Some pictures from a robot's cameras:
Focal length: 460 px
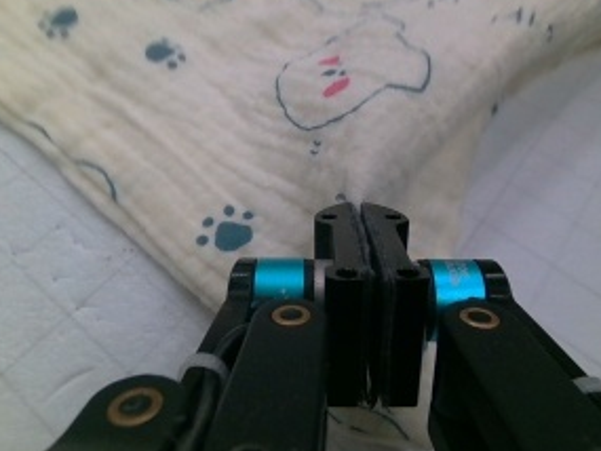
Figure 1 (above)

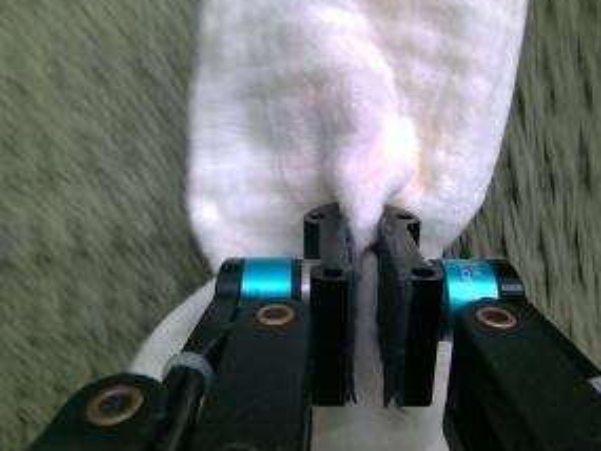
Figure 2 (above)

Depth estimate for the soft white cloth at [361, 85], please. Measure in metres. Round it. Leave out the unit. 0.09
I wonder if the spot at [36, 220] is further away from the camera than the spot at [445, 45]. yep
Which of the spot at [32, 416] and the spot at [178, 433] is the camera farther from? spot at [32, 416]
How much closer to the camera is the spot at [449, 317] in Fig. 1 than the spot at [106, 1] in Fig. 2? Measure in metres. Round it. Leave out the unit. 0.05
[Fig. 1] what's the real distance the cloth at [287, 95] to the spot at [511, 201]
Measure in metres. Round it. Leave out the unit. 0.08
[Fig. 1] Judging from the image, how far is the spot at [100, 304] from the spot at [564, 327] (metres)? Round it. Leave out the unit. 0.12
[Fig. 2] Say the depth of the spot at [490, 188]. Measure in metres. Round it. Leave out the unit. 0.12
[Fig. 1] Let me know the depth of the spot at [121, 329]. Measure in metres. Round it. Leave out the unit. 0.12
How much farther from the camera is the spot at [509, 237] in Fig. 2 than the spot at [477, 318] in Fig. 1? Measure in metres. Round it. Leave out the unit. 0.05
